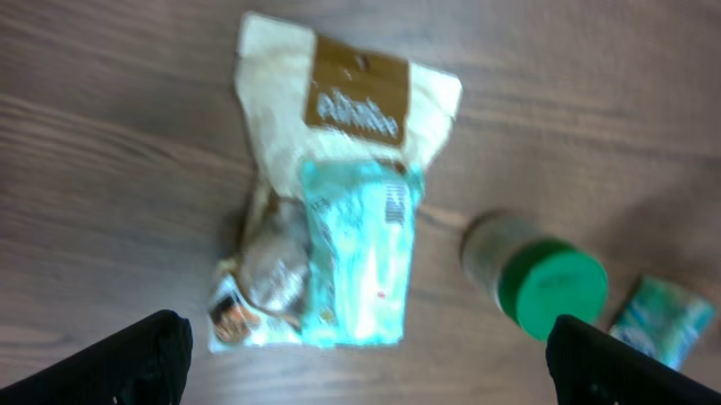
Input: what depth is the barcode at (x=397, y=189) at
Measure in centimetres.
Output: 22.6 cm
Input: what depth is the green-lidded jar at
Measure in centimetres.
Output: 22.9 cm
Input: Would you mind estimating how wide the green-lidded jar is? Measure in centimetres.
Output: 6.0 cm
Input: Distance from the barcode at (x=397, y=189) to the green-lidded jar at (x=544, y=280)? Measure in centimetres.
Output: 10.9 cm
